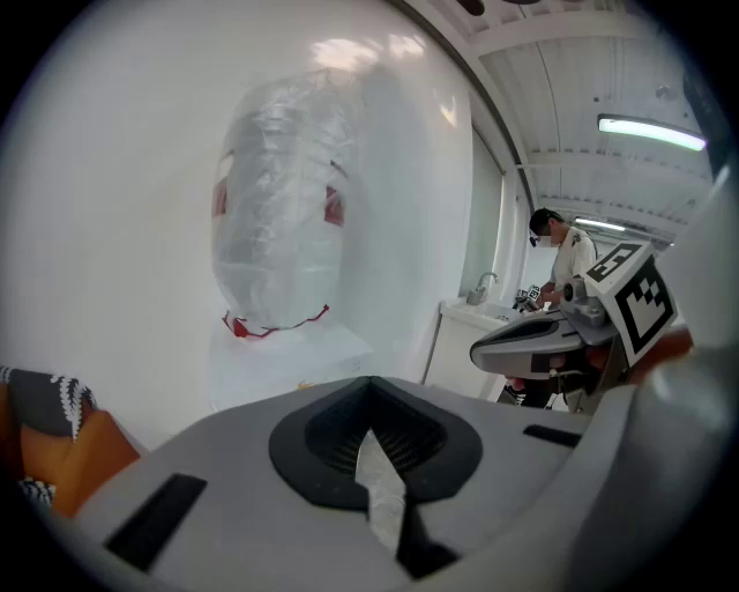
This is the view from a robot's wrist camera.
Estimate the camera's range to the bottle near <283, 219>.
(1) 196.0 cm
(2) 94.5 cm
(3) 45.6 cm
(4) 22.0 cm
4
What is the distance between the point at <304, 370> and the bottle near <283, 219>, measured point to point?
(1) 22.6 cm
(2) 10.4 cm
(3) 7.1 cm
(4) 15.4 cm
1
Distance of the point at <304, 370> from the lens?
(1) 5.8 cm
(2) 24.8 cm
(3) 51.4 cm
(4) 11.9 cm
2
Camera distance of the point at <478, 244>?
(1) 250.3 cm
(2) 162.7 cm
2
